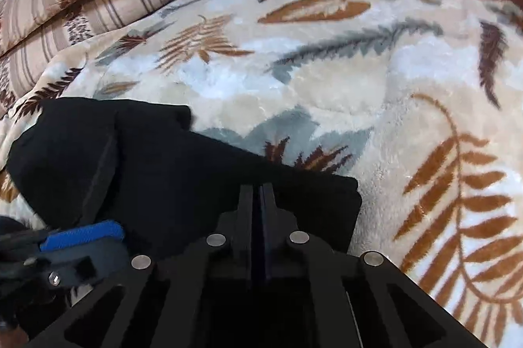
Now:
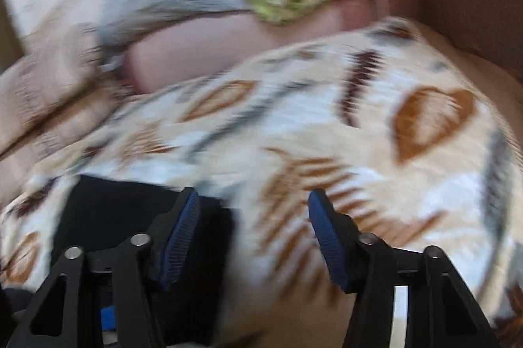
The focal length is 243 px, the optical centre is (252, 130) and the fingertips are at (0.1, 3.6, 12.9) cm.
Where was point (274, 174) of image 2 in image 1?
[438, 145]
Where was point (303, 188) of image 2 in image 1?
[461, 177]
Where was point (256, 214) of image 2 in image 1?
[411, 205]
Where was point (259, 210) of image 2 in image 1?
[415, 200]
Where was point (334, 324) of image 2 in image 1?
out of view
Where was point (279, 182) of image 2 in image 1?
[442, 160]
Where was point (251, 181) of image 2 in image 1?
[387, 139]
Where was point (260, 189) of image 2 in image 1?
[418, 164]
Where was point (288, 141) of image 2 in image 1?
[450, 98]
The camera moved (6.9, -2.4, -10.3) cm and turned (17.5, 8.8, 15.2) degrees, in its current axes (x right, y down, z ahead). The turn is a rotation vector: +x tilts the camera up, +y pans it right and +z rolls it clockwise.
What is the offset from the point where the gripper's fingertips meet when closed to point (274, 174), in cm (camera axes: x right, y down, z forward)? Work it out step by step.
In image 1: (438, 145)
Lens distortion: too large to triangulate
Estimated depth ~ 22.6 cm
Right of the camera = (x - centre x) * depth / focal length = (274 - 252) * 22.6 / 243 = 2.0 cm
Down from the camera = (y - centre y) * depth / focal length = (174 - 130) * 22.6 / 243 = 4.1 cm
From the fingertips = (right, down, depth) - fingertips = (2.0, 4.1, 22.6) - (0.1, 3.6, 12.9) = (1.9, 0.5, 9.7) cm
If I closed now, would that point be between the fingertips? no
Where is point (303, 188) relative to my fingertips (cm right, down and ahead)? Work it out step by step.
In image 1: (461, 177)
Lens distortion: too large to triangulate
Estimated depth ~ 21.4 cm
Right of the camera ~ 4.6 cm
Down from the camera ~ 5.3 cm
From the fingertips = (right, down, depth) - fingertips = (4.6, 5.3, 21.4) - (0.1, 3.6, 12.9) = (4.5, 1.7, 8.5) cm
If I closed now, would that point be between the fingertips? no
